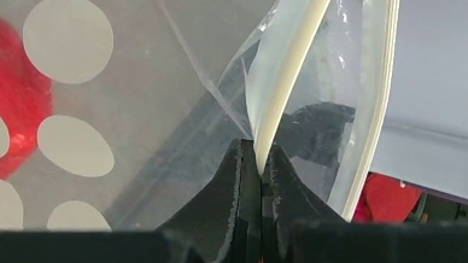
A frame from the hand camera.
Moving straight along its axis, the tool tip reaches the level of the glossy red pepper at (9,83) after 4.0 inches.
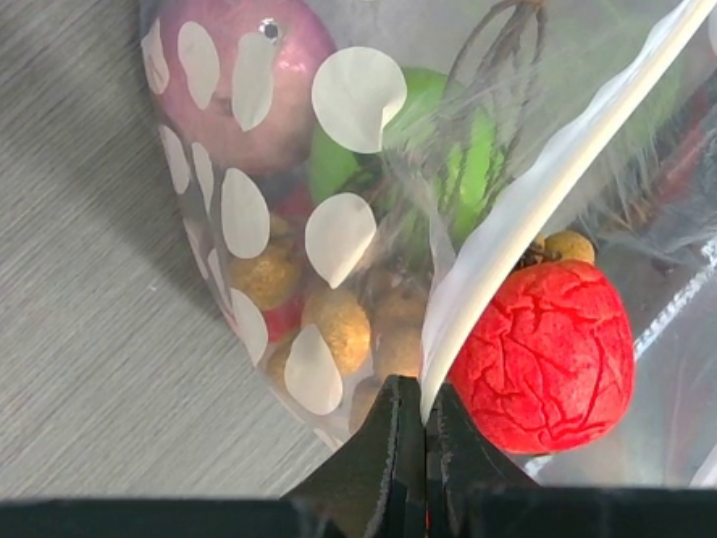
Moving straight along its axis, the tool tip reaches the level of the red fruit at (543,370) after 1.2 inches.
